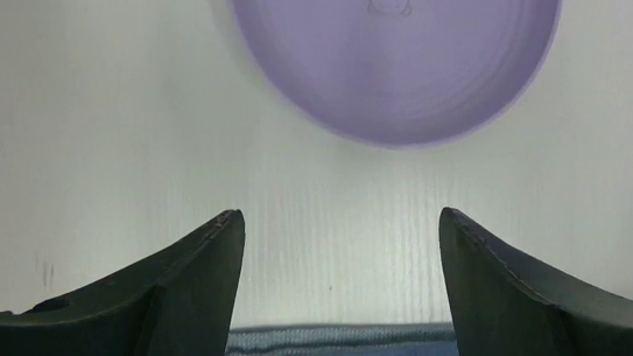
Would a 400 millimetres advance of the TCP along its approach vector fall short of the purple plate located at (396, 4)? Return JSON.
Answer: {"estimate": false}
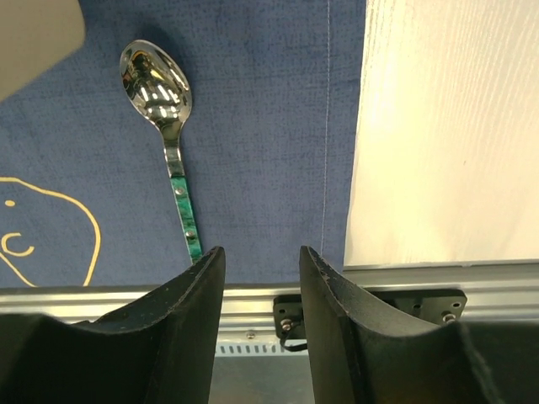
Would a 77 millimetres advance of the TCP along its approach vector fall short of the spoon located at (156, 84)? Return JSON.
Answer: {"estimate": true}
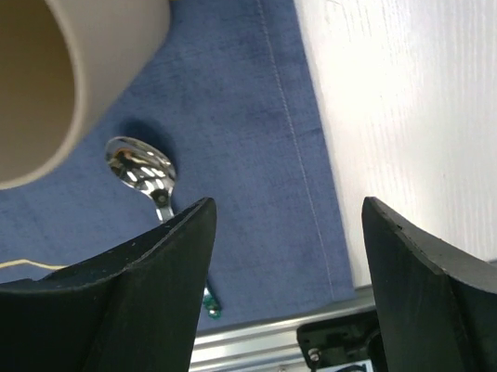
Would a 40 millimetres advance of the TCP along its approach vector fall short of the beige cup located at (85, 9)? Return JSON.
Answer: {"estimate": false}
